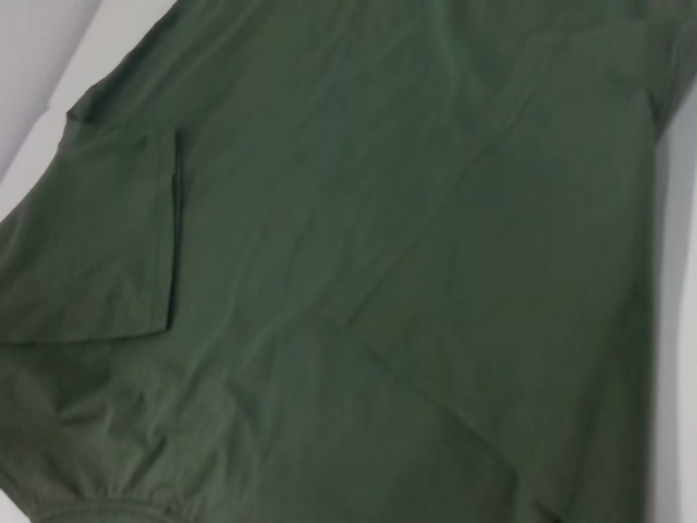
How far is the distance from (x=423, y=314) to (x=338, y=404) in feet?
0.205

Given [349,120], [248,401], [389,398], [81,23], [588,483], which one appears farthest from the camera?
[81,23]

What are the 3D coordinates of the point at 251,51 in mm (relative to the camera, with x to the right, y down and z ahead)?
(-91, -185, 583)

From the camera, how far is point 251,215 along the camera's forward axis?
463 mm

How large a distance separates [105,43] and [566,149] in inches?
30.55

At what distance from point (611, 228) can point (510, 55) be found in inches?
5.22

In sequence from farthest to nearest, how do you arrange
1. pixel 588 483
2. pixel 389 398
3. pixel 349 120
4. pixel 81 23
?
pixel 81 23
pixel 349 120
pixel 389 398
pixel 588 483

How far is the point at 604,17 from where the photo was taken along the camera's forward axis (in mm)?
334

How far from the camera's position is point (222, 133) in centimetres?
54.5

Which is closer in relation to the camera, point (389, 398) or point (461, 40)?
point (389, 398)

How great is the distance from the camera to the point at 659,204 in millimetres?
278

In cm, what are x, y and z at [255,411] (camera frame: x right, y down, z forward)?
(-5.5, 8.2, 36.4)

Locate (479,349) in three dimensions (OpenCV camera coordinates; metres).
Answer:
(0.056, 0.039, 0.294)

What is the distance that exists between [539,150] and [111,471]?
0.323m

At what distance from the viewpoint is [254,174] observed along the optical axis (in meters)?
0.484

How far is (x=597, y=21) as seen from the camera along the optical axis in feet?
1.103

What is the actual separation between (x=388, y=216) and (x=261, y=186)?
5.28 inches

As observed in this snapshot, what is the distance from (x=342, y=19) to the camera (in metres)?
0.505

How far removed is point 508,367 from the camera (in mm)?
281

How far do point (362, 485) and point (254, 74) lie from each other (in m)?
0.376

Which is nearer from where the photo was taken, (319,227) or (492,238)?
(492,238)

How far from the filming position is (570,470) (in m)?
0.249

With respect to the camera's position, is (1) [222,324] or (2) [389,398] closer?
(2) [389,398]
